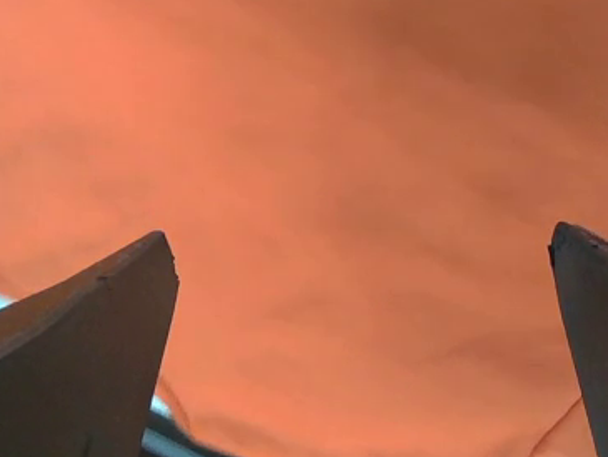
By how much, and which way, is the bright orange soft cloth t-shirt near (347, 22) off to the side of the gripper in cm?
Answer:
Left 0.6 cm.
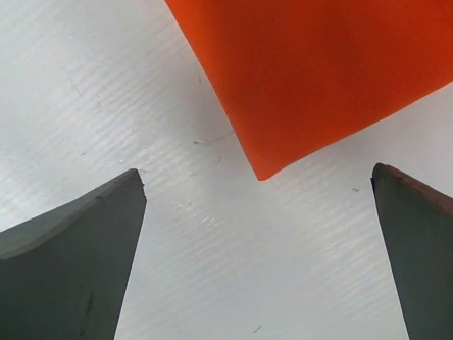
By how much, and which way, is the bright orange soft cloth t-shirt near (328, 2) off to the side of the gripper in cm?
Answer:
Right 3.1 cm.
